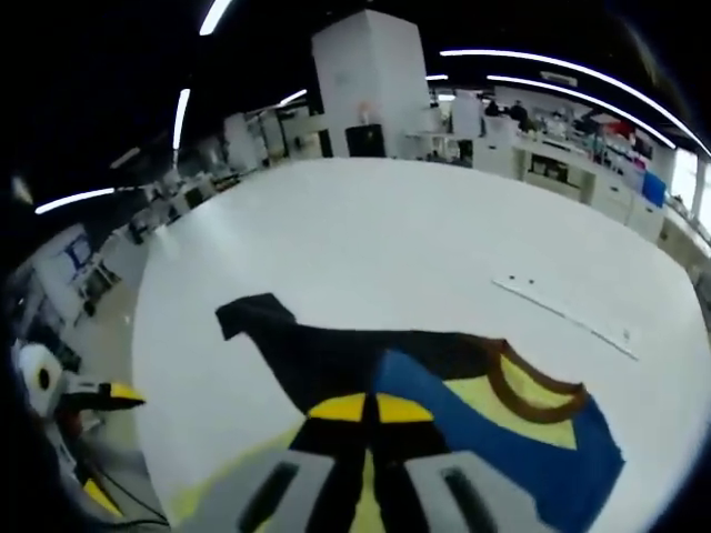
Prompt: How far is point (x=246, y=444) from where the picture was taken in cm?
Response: 18.5

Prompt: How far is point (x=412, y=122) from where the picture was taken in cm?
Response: 210.2

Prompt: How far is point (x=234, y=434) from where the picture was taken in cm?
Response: 19.3

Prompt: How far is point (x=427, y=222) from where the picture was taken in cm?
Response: 44.7

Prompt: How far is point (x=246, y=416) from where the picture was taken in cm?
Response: 21.0

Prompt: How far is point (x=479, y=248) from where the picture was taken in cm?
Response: 36.0

